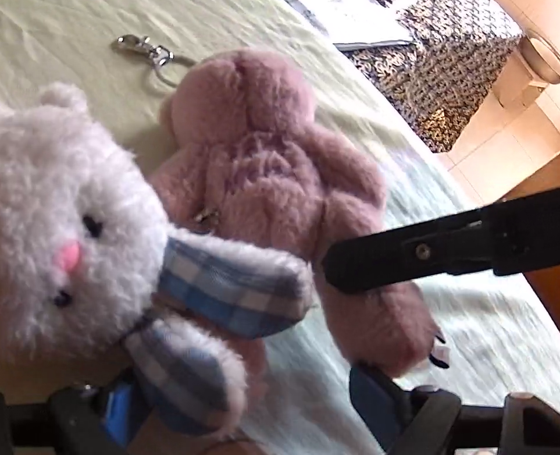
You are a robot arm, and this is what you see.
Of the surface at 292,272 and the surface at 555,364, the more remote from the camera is the surface at 555,364.
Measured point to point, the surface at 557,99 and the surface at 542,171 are 1168 millimetres apart.
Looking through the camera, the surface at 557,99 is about 1940 millimetres away.
